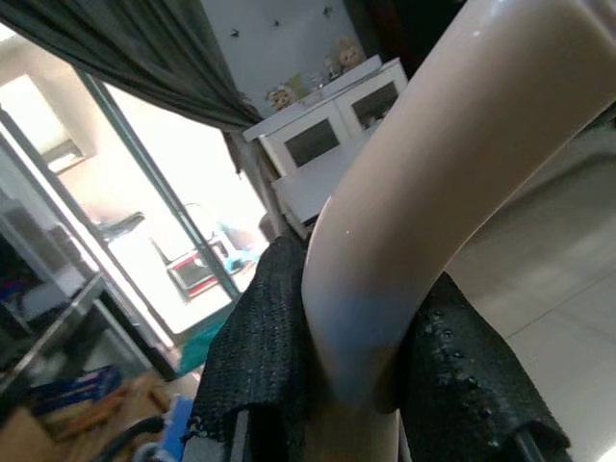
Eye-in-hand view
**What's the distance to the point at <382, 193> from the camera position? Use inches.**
2.3

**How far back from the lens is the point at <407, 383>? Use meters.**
0.068

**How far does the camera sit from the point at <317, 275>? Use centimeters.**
6.5

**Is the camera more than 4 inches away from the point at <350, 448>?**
No

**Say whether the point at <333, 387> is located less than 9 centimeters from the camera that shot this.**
Yes

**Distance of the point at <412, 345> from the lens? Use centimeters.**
6.4

